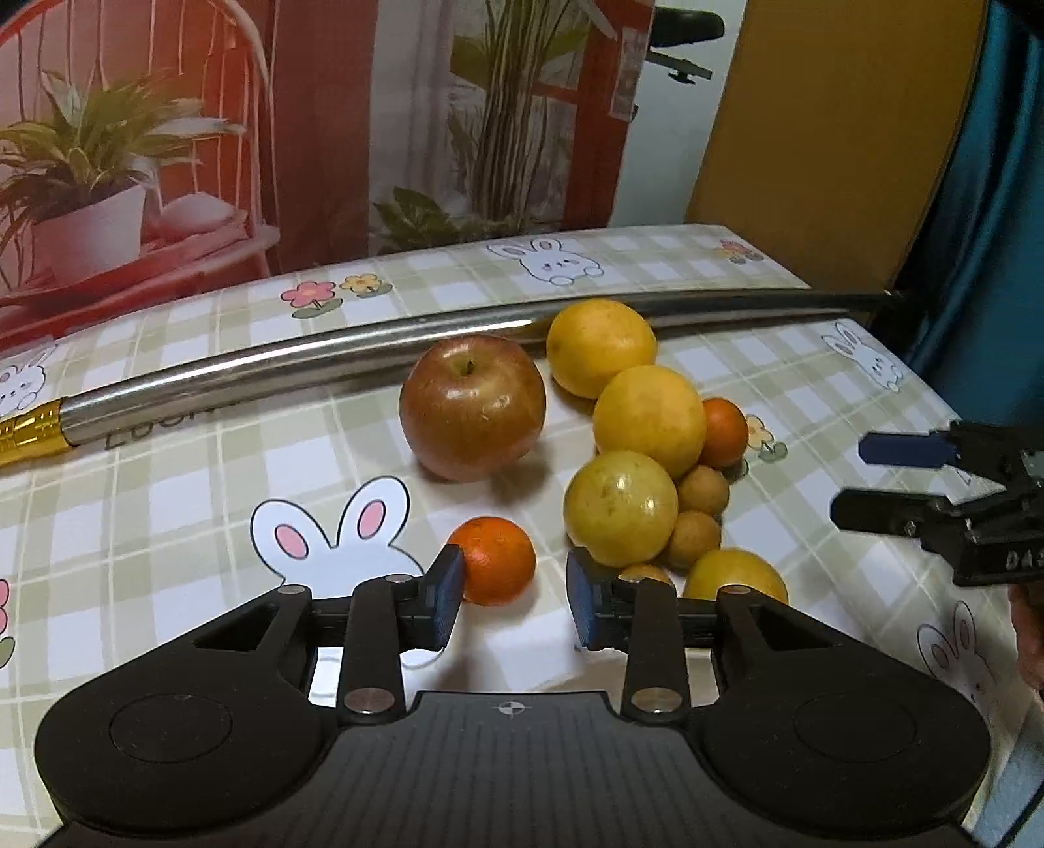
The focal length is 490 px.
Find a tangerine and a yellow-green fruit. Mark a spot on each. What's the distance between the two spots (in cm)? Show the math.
Tangerine: pixel (498, 548), depth ≈ 15.6 cm
Yellow-green fruit: pixel (621, 501), depth ≈ 18.1 cm
Offset in the image plane ≈ 4.7 cm
Depth offset = 18.1 - 15.6 = 2.5 cm
Straight-line distance = √(offset in the image plane² + depth offset²) = √(4.7² + 2.5²) = 5.3 cm
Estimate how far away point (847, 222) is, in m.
0.476
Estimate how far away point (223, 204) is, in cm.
41.4
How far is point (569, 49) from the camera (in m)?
0.470
